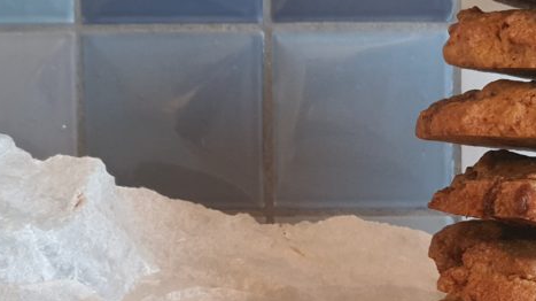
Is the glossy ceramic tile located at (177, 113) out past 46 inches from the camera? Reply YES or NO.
NO

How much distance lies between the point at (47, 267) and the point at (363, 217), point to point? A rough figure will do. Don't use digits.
four inches

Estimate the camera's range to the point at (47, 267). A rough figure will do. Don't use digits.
seventeen inches

